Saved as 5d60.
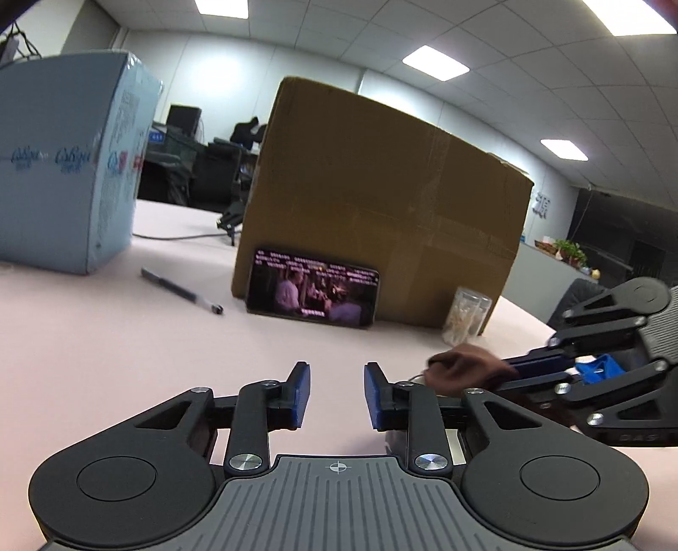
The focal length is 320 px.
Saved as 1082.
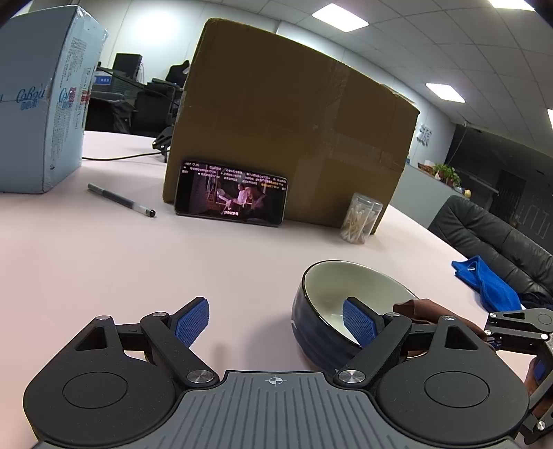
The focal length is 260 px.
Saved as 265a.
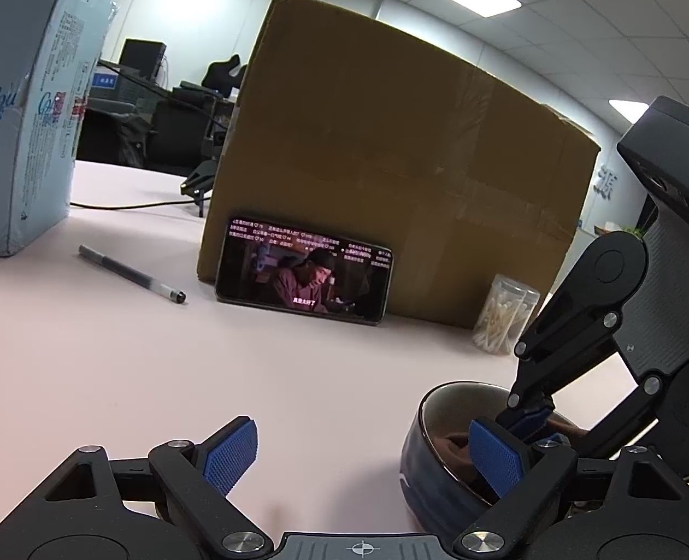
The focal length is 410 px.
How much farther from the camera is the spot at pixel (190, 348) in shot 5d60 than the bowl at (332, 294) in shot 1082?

0.051 meters

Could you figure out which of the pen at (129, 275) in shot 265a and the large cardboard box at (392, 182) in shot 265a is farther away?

the large cardboard box

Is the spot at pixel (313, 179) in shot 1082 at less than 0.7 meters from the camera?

yes

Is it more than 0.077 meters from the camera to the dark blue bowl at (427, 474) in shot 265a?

yes

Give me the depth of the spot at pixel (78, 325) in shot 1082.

0.132 meters

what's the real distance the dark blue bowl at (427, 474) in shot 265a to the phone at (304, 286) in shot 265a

0.246 meters

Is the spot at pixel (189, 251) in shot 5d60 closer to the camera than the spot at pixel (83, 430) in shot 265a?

no

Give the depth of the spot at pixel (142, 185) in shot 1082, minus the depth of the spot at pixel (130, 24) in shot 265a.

-2.586 meters

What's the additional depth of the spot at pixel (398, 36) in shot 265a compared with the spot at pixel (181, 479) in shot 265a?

0.258 meters

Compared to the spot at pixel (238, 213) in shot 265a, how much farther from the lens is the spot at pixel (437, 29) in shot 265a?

3.306 meters

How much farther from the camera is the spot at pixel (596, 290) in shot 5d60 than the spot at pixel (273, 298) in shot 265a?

1.145 meters

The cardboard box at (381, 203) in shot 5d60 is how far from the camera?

0.385 meters

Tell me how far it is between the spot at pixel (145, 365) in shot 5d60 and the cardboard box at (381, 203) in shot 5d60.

0.318 meters

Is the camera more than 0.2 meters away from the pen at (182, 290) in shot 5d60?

yes

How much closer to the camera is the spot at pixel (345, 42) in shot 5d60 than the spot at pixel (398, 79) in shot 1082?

1.178 meters

